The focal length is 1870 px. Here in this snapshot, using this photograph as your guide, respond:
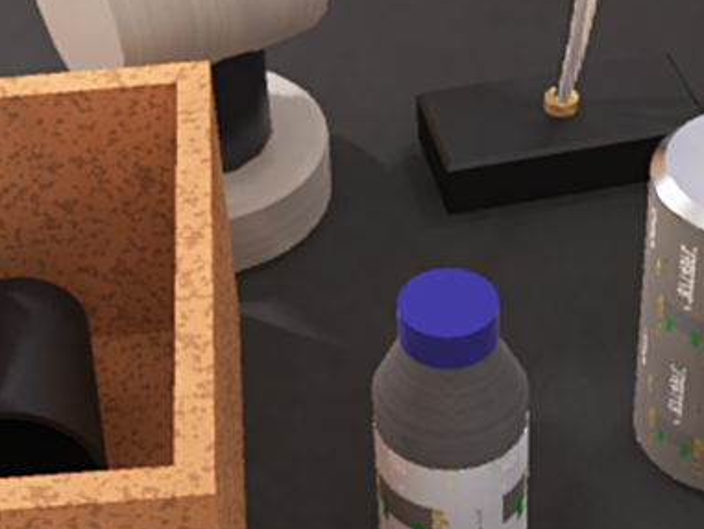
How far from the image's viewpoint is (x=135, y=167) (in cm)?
66.2

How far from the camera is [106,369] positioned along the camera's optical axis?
0.703 meters

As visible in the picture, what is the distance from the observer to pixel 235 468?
611mm

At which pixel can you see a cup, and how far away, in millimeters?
(23, 378), 610 millimeters

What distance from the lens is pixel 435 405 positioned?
0.558 metres

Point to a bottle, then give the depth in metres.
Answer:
[451,448], 0.561 metres

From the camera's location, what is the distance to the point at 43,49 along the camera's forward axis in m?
0.870

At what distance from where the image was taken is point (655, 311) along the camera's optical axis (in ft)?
2.012

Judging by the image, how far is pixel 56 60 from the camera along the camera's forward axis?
862mm

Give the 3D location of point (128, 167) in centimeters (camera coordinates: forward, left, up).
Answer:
(66.2, 8.0, 3.5)

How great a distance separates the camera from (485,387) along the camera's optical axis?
55.8 centimetres
